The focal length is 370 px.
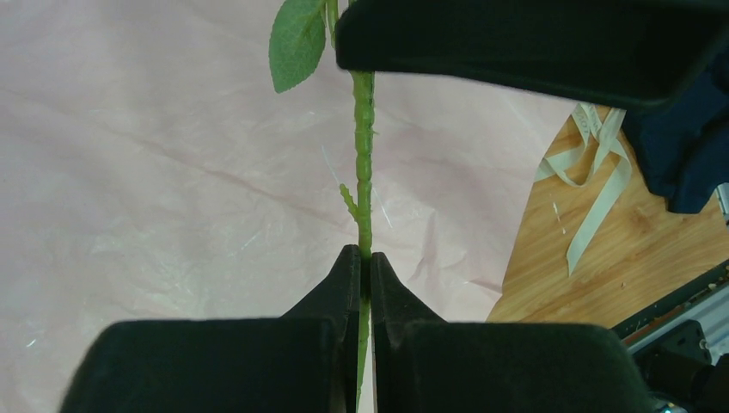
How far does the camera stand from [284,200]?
1.238 feet

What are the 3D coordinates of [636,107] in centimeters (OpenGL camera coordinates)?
(6.3, 2.4, -8.7)

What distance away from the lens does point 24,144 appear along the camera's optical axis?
1.041 feet

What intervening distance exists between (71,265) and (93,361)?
379mm

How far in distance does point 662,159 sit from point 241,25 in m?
0.56

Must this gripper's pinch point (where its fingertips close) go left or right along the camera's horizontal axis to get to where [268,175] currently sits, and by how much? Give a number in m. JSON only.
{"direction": "left", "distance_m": 0.103}

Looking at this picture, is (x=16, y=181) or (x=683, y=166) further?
(x=683, y=166)

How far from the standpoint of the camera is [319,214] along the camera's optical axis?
385mm

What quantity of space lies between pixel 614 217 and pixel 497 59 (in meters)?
0.51

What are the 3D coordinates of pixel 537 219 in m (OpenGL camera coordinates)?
(0.209, -0.012, -0.463)

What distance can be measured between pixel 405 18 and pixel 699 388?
57.6cm

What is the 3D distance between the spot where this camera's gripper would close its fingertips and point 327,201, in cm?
24.5

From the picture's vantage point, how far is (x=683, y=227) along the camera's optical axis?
53.5cm

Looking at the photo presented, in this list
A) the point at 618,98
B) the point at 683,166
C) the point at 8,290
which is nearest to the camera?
the point at 618,98

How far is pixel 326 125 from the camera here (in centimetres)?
39.4

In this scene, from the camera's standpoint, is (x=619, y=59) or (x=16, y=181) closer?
(x=619, y=59)

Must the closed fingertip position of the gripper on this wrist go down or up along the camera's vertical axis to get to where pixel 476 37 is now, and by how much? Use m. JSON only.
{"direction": "up", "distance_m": 0.059}

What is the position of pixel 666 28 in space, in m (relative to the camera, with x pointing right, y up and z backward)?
(0.066, 0.040, -0.081)

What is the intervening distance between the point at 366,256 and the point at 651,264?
551 mm

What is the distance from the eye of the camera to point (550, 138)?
436 mm

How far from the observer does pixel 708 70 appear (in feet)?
1.60

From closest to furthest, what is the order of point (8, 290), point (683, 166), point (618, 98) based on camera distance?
1. point (618, 98)
2. point (8, 290)
3. point (683, 166)

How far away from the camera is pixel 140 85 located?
0.35 metres

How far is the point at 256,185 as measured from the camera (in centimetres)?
37.1

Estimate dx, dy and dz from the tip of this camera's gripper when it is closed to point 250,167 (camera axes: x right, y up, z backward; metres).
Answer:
(-0.120, 0.061, -0.221)

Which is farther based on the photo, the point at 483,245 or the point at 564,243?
the point at 564,243
